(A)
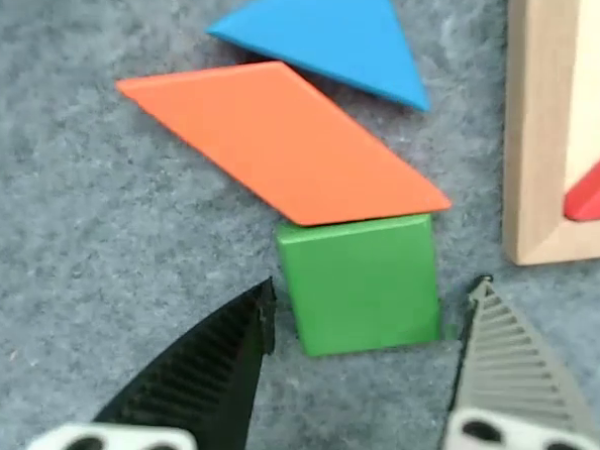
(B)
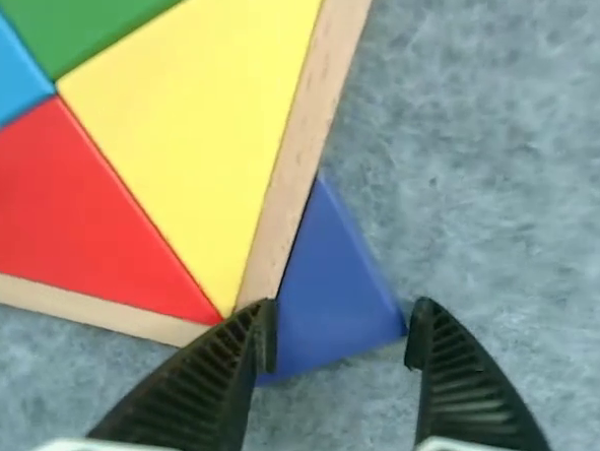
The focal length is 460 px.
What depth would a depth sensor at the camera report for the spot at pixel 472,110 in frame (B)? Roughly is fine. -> Roughly 10 centimeters.
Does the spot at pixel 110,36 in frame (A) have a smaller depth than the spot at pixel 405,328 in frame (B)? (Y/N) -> Y.
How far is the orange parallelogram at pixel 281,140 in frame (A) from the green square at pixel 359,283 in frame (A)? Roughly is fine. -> Roughly 4 centimeters.
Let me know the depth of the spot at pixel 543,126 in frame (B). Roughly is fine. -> Roughly 10 centimeters.
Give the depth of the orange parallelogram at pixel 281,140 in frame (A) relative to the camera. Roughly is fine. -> Roughly 10 centimeters.
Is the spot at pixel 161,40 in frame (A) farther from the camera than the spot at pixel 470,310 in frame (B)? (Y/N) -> N.
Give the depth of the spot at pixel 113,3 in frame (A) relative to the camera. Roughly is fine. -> Roughly 10 centimeters.
